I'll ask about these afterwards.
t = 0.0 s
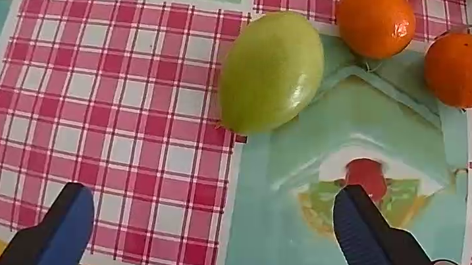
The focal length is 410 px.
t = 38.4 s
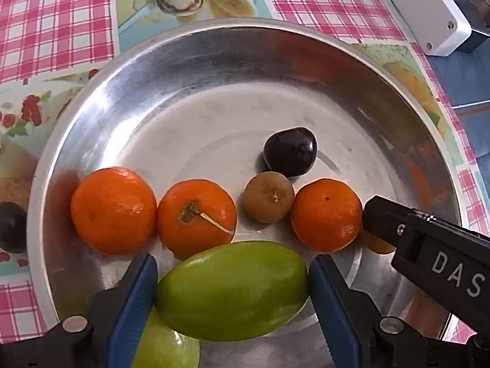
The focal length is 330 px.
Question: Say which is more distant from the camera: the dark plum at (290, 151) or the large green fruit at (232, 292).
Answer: The dark plum.

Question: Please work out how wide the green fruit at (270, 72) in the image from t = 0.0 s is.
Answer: Approximately 0.044 m.

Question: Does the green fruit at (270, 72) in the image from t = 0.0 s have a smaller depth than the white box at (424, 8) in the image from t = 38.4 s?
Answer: Yep.

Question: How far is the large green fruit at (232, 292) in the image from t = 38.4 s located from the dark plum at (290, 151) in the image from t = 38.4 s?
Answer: Approximately 0.089 m.

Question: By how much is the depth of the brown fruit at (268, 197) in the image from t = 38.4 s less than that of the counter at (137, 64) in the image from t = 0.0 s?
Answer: 0.030 m.

